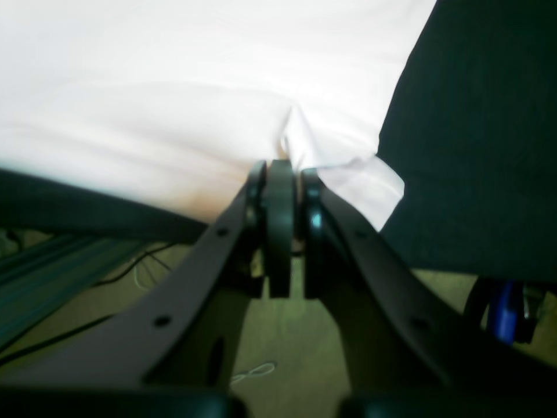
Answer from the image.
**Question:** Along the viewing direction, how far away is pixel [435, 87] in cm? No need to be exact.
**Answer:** 20 centimetres

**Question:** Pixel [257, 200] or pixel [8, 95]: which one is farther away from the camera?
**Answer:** Pixel [8, 95]

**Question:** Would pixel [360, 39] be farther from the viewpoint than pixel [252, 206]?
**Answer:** Yes

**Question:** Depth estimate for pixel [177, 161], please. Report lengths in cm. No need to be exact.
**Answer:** 22 centimetres

